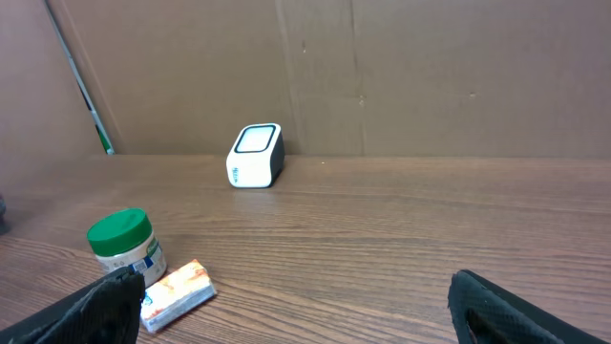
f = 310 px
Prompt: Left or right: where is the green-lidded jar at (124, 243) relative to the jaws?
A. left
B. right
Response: A

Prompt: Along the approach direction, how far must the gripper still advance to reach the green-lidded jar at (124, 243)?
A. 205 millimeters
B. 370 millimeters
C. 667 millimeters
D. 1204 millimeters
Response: A

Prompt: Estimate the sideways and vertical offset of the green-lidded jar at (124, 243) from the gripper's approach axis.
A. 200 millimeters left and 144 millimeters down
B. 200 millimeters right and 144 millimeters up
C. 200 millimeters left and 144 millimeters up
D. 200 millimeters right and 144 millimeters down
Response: A

